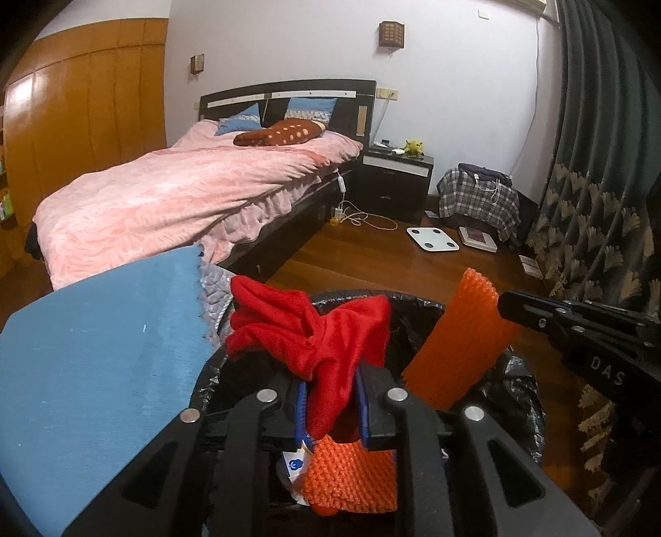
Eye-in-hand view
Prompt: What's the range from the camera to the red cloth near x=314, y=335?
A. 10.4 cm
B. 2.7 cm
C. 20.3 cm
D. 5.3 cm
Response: A

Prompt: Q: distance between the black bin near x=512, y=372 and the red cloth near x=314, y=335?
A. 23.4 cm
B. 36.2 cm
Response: A

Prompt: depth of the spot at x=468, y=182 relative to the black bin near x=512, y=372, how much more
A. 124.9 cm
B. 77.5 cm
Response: A

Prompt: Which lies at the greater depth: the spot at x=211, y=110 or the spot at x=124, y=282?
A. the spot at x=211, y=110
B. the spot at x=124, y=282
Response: A

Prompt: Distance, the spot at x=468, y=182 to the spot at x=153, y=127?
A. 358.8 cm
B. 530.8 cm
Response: A

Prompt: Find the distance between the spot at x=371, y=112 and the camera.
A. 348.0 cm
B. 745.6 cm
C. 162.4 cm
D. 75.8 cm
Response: C

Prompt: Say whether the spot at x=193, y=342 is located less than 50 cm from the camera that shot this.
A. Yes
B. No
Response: A

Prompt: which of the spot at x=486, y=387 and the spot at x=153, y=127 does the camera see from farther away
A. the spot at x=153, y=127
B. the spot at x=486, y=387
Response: A

